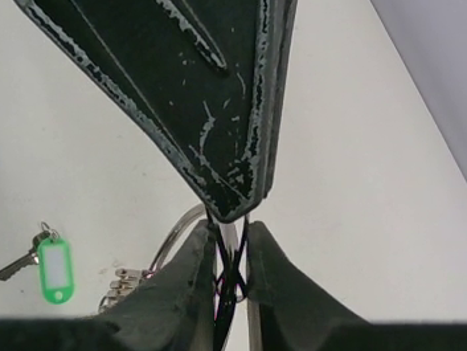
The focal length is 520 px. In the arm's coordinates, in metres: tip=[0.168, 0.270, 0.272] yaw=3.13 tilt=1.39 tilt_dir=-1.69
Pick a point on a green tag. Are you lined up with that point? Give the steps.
Green tag: at (54, 252)
Spot straight below the gripper: (45, 349)
Gap right in the picture ≈ -0.005 m
Gap up in the picture ≈ 0.067 m
Picture right, in the arm's axes = (cos(yaw), sin(yaw)) = (cos(3.13), sin(3.13)) = (-1.000, 0.012)
Picture up, in the arm's axes = (-sin(yaw), cos(yaw)) = (-0.012, -1.000)
Move = gap right × picture right + gap up × picture up = -0.005 × (-1.000, 0.012) + 0.067 × (-0.012, -1.000) = (0.004, -0.067) m
Goal = tip + move = (0.168, 0.270) + (0.004, -0.067) = (0.172, 0.203) m
Distance to move = √(0.004² + (-0.067)²) = 0.067 m
Lined up (within 0.02 m)? 0.067 ≥ 0.02, so no
